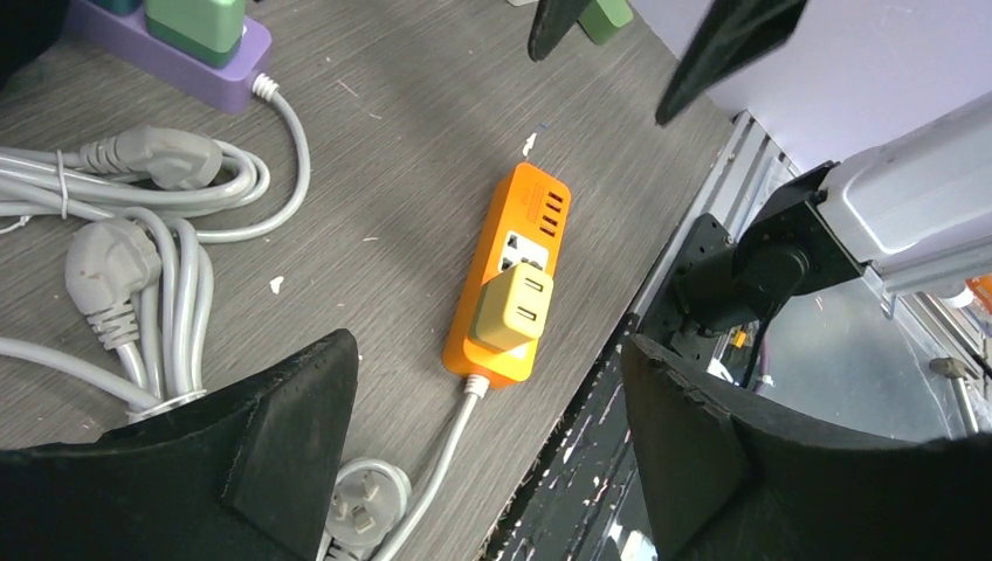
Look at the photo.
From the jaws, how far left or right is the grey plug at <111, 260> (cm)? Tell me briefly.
About 16.2 cm to the left, I think.
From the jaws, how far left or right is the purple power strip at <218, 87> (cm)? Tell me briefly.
About 15.6 cm to the left, I think.
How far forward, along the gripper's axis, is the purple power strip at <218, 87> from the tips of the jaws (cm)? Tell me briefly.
That'd be 18.8 cm.
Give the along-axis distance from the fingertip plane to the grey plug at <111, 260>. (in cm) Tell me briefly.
About 6.3 cm, forward only.
